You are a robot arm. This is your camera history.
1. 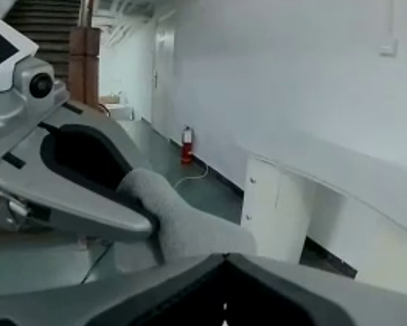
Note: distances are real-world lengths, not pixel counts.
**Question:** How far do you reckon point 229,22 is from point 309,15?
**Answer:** About 1.0 m.

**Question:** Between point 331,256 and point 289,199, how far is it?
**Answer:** About 0.7 m.

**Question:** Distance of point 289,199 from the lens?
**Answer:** About 1.2 m.

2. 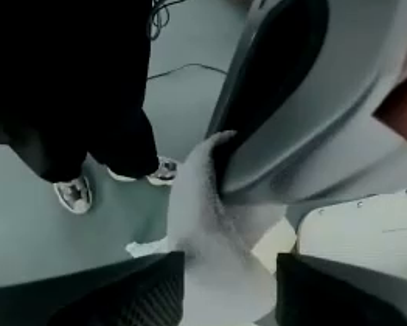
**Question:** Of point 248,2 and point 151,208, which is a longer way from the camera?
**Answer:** Point 248,2.

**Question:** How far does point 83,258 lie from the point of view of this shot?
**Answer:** About 0.8 m.

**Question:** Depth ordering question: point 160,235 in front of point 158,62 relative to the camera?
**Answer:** Yep.

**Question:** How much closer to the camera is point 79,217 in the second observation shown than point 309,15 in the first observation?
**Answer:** 0.4 m.

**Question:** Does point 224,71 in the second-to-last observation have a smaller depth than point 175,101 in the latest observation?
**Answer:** Nope.

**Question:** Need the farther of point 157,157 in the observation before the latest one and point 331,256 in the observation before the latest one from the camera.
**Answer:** Point 157,157 in the observation before the latest one.

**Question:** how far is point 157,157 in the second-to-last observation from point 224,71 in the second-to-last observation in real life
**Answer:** About 1.4 m.

